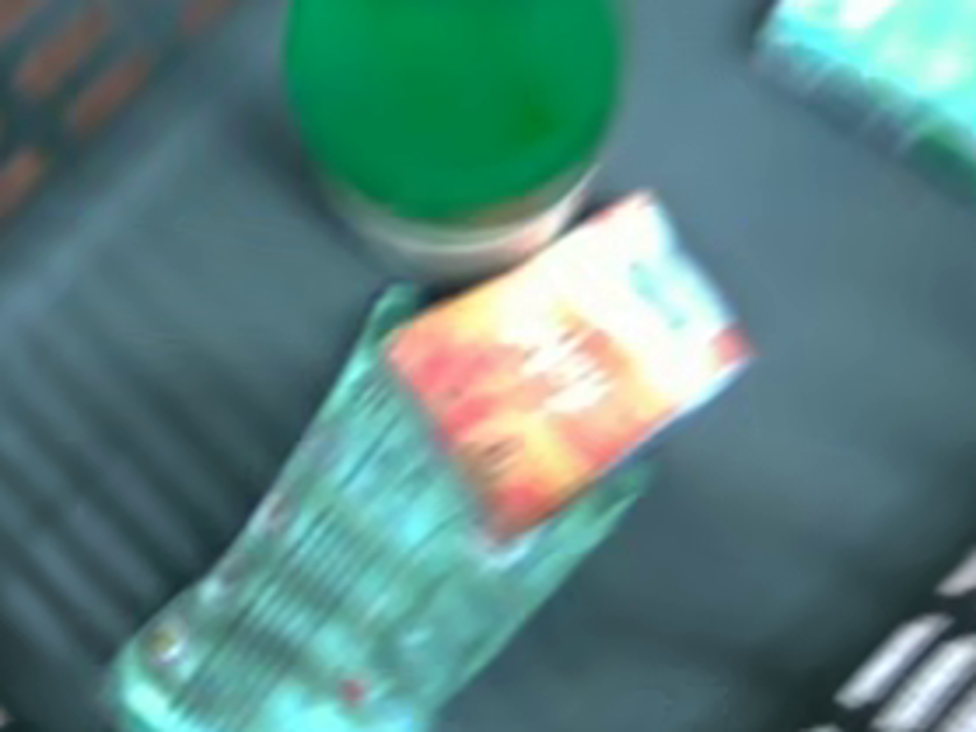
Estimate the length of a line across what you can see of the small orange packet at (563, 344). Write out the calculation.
True size ≈ 5.1 cm
Opposite edges: (517, 270), (632, 455)
Apparent size = √((632 - 517)² + (455 - 270)²) = 218 px
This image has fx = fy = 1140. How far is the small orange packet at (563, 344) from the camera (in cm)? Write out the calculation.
Depth = focal length · true size / apparent size = 1140 · 5.1 / 218 = 26.7 cm
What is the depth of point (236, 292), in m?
0.303
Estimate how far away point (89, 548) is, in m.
0.297
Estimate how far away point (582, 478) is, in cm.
26.2
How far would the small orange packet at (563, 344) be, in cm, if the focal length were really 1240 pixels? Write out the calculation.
Depth = focal length · true size / apparent size = 1240 · 5.1 / 218 = 29.0 cm
